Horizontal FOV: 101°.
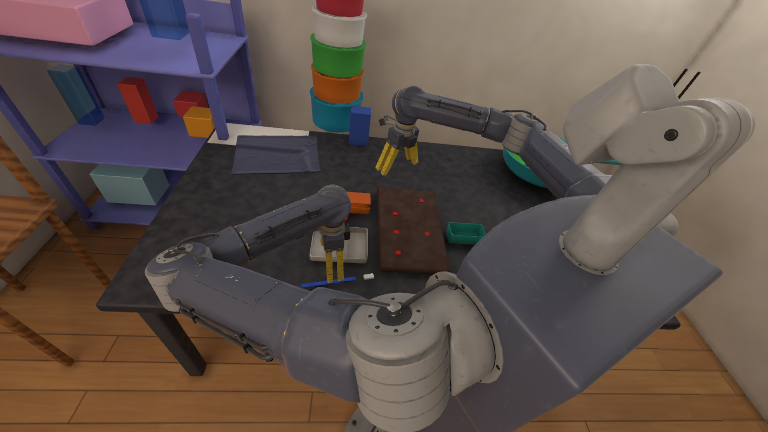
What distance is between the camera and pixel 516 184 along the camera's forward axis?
159.8cm

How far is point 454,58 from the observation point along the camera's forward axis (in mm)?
2065

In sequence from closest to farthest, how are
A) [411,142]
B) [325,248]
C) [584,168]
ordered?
[584,168]
[325,248]
[411,142]

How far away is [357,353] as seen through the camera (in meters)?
0.31

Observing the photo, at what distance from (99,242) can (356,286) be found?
1.79m

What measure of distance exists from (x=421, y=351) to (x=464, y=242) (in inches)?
38.96

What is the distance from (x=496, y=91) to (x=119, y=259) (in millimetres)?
2585

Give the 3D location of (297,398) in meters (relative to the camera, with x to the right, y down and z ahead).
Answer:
(-0.391, 0.825, 1.442)

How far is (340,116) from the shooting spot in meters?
1.66

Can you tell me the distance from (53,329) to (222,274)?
173.5 cm

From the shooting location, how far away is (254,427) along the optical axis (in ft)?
4.42

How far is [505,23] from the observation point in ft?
6.34

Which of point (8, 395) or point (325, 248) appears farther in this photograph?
point (8, 395)

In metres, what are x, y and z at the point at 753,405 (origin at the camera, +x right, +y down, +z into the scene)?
(1.962, 1.006, 1.694)

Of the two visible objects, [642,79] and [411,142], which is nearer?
[642,79]

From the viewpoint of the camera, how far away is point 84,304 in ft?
5.30

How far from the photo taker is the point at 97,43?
52.29 inches

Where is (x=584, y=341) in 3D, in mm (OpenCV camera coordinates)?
(187, 117, 298)

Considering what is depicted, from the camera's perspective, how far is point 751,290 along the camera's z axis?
5.675 feet

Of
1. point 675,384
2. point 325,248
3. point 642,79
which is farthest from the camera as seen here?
point 675,384

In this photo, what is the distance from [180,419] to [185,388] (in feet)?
0.40

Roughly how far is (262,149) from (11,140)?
51.07 inches

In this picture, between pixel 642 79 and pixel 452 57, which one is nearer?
pixel 642 79
